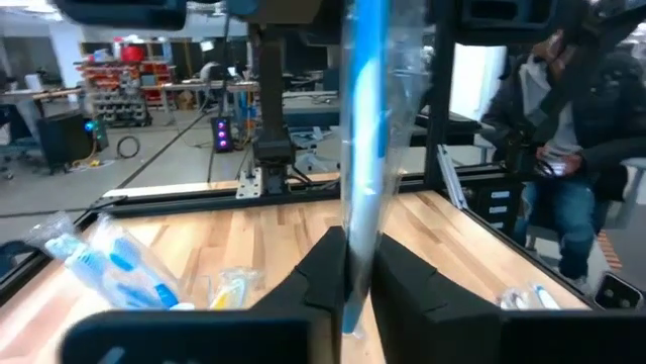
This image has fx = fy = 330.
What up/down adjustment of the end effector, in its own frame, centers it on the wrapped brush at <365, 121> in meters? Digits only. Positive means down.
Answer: -0.043
